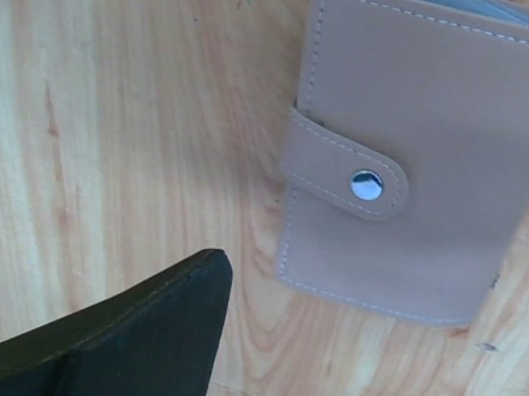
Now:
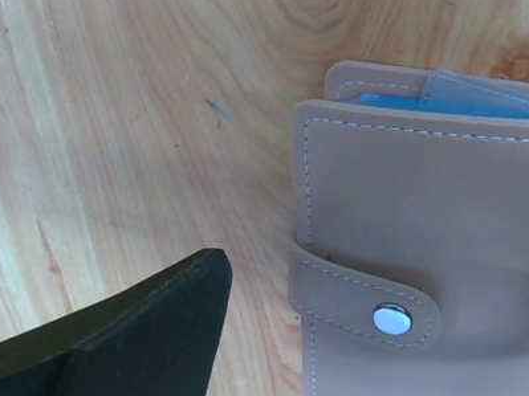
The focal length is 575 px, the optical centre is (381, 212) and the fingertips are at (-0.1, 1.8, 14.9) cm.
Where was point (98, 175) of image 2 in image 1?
[115, 40]
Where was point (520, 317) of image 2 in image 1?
[475, 201]
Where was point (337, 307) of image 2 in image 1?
[321, 170]
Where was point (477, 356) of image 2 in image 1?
[435, 236]
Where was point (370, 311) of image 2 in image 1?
[349, 176]
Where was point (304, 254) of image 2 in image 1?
[300, 118]
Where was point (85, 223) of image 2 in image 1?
[93, 87]
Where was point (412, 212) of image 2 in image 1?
[399, 89]
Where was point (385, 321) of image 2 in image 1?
[360, 186]
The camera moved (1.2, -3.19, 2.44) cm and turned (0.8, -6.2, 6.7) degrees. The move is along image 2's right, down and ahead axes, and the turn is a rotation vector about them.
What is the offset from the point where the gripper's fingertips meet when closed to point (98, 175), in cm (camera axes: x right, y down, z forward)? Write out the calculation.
In image 1: (115, 40)
Lens distortion: small
Corrected for the turn = (115, 40) rotated by (-0.8, 6.2, -6.7) degrees = (171, 83)
Disparity in y = 83 − 175 = -92 px
Pixels from centre = 83 − 212 = -129 px
Depth = (focal length × move down − pixels from centre × move ahead) / disparity = (575 × (-3.19) − (-129) × 2.44) / (-92) = (-1834.25 − (-314.76)) / (-92) = -1519.49 / (-92) = 16.5 cm
Right of the camera = (x − centre x) × depth / focal length = (98 − 381) × 16.5 / 575 = -8.1 cm
Down from the camera = (y − centre y) × depth / focal length = (175 − 212) × 16.5 / 575 = -1.1 cm
Offset = (right, down, depth) − fingertips = (-8.1, -1.1, 16.5) − (-0.1, 1.8, 14.9) = (-8.0, -2.9, 1.6) cm
If I closed now, would that point be between the fingertips? no
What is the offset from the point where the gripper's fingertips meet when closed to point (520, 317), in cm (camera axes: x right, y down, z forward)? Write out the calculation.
In image 1: (475, 201)
Lens distortion: small
Corrected for the turn = (475, 201) rotated by (-0.8, 6.2, -6.7) degrees = (539, 194)
Disparity in y = 194 − 317 = -123 px
Pixels from centre = 194 − 212 = -18 px
Depth = (focal length × move down − pixels from centre × move ahead) / disparity = (575 × (-3.19) − (-18) × 2.44) / (-123) = (-1834.25 − (-43.92)) / (-123) = -1790.33 / (-123) = 14.6 cm
Right of the camera = (x − centre x) × depth / focal length = (520 − 381) × 14.6 / 575 = 3.5 cm
Down from the camera = (y − centre y) × depth / focal length = (317 − 212) × 14.6 / 575 = 2.7 cm
Offset = (right, down, depth) − fingertips = (3.5, 2.7, 14.6) − (-0.1, 1.8, 14.9) = (3.6, 0.9, -0.3) cm
If I closed now, would that point be between the fingertips? maybe
